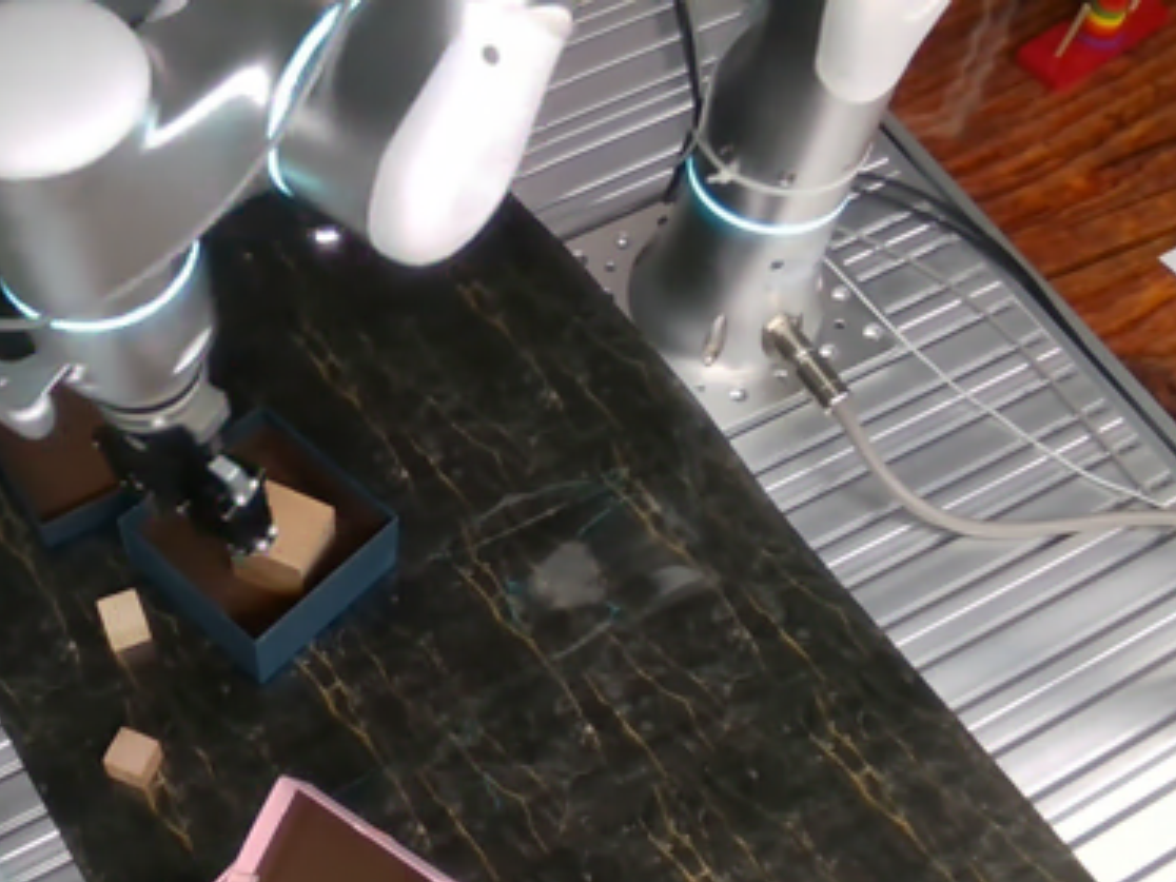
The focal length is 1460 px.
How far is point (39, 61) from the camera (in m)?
0.569
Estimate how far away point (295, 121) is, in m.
0.643
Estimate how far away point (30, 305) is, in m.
0.697
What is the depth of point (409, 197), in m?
0.629
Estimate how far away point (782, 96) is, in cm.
97.7
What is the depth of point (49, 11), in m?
0.577
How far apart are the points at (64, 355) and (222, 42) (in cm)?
18.4
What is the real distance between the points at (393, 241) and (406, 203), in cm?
2.4
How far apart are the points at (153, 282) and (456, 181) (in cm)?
15.6
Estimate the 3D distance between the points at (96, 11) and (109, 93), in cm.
3.2
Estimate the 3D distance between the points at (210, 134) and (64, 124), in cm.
7.8
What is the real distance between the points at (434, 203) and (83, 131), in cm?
15.1
